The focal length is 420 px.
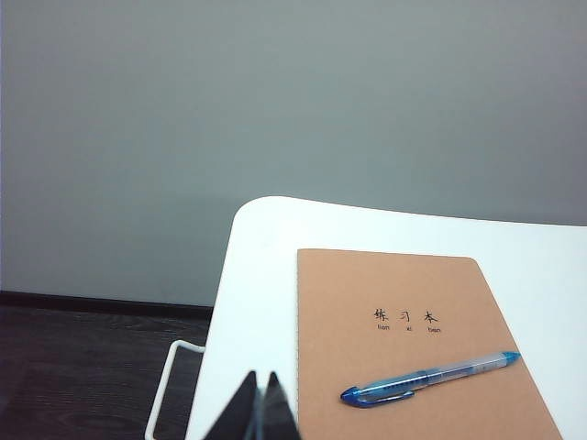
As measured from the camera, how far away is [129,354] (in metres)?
1.09

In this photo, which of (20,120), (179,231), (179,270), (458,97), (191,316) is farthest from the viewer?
(191,316)

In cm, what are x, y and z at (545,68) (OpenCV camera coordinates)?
(41.3, -25.9, 70.8)

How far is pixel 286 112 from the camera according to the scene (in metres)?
0.78

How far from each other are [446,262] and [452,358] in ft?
0.38

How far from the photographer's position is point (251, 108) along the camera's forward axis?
0.77 meters

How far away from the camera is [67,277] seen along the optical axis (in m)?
1.10

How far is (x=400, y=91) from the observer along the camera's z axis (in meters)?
0.74

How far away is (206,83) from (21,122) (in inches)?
15.15

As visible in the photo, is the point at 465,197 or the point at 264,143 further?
the point at 465,197

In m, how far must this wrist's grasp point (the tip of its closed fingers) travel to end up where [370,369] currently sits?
0.24

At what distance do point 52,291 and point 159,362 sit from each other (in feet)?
1.19

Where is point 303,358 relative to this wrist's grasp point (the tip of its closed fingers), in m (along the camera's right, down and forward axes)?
(0.011, 0.067, 0.222)

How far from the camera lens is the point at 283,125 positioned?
2.604 feet

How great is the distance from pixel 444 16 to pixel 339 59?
175 millimetres

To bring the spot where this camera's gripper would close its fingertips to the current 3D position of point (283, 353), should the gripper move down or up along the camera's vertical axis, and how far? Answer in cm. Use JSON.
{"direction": "down", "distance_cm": 6.4}

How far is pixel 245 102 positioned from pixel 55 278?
0.74 meters

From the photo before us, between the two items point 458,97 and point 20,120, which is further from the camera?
point 20,120

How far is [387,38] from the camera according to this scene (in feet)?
2.25

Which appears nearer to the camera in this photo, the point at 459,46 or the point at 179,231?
the point at 459,46

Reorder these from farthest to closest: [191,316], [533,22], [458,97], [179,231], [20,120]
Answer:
1. [191,316]
2. [179,231]
3. [20,120]
4. [458,97]
5. [533,22]

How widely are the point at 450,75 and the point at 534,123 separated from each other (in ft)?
0.64

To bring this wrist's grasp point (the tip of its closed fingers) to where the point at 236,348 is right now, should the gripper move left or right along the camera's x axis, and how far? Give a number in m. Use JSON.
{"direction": "left", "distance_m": 0.041}

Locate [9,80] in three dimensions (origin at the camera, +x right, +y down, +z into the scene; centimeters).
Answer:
(-53.2, -25.7, 75.9)

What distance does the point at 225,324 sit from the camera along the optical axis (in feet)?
1.11

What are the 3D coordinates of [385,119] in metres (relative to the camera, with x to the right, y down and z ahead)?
(0.157, -0.190, 0.778)

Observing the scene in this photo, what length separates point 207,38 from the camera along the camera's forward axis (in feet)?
2.29
